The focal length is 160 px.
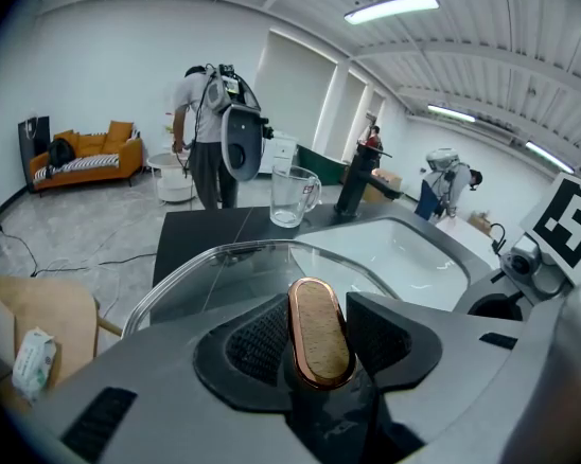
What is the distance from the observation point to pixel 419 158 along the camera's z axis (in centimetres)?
348.7

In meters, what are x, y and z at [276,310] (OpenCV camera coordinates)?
(-0.009, 0.047, 0.092)

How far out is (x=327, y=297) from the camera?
0.333 ft

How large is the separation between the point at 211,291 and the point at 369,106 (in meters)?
4.711

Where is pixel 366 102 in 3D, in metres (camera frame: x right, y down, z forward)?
(1.731, -3.107, 2.833)

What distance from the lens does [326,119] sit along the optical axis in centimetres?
278.8

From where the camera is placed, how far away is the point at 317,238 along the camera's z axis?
297 mm

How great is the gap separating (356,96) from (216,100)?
3.693m

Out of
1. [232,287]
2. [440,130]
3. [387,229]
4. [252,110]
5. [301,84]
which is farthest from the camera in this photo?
[440,130]

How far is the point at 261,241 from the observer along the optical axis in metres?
0.233

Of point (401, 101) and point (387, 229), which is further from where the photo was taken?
point (401, 101)

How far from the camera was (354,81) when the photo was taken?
245.8 cm

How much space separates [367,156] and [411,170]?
5.171 metres

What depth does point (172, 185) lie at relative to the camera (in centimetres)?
148.4

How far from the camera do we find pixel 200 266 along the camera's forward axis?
18.2 cm

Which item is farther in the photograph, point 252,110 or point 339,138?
point 339,138

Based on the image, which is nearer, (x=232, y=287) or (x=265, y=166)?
(x=232, y=287)

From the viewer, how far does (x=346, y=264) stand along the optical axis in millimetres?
230

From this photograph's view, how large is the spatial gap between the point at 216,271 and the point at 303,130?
3388 millimetres

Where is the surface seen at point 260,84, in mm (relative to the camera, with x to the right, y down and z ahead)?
(-569, -2332, 1967)

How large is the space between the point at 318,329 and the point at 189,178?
211.1cm

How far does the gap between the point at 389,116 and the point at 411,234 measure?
482.7 cm

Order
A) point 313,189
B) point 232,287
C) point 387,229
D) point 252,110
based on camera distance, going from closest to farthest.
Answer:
point 232,287 → point 313,189 → point 387,229 → point 252,110
